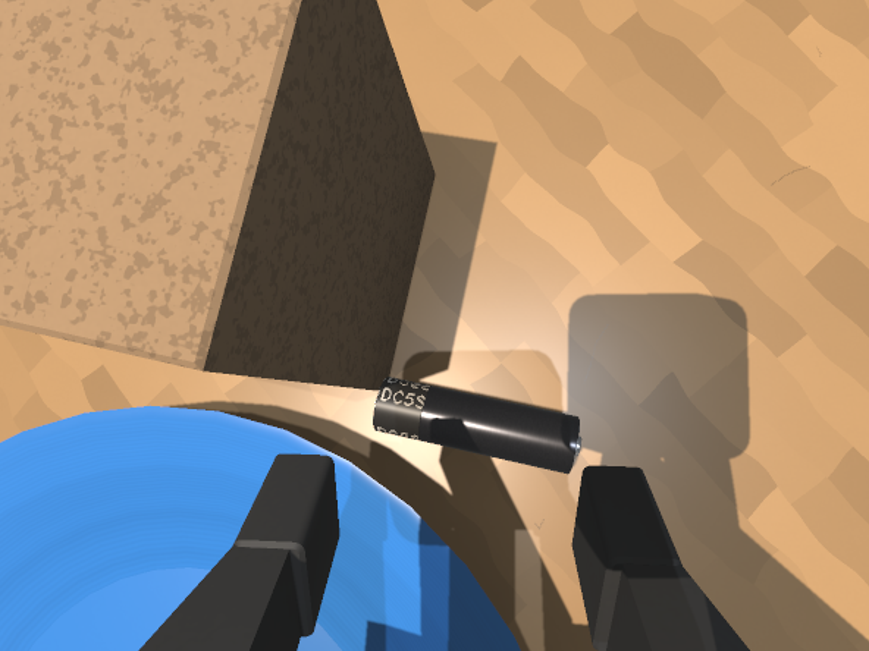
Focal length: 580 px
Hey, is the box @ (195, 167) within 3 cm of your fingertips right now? Nope
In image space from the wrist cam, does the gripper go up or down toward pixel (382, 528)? Down from the camera's view.
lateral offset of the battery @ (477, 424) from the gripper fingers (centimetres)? About 0.4 cm right, I think.
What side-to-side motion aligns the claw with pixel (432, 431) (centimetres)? My estimate is 0.7 cm left.
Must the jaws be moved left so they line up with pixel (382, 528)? Yep
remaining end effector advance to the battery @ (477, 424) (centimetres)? Approx. 5.5 cm.
